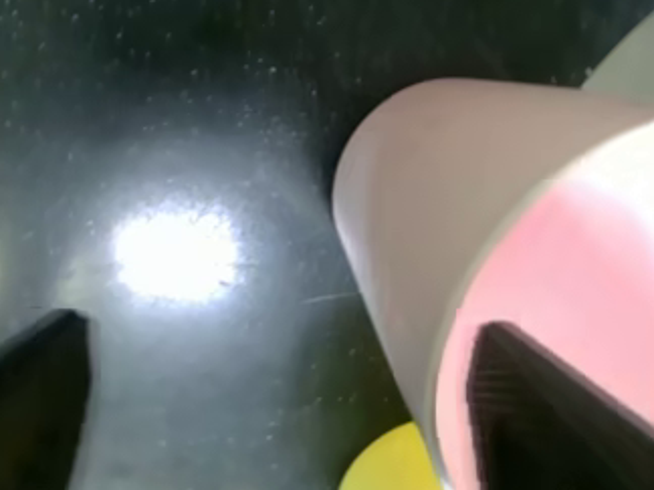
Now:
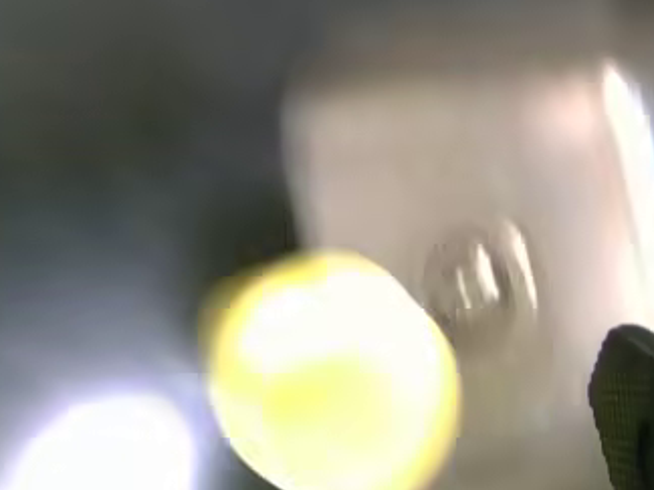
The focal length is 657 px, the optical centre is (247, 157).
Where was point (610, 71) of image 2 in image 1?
out of view
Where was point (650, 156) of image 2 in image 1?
out of view
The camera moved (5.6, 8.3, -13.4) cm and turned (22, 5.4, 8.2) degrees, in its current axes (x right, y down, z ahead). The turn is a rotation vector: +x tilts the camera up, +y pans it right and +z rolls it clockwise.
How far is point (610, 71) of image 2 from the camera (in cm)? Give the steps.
Same point in image 1: out of view, so can't triangulate
Depth ≈ 38.9 cm
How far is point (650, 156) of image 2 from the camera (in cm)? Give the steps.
Same point in image 1: out of view, so can't triangulate
Depth ≈ 38.7 cm
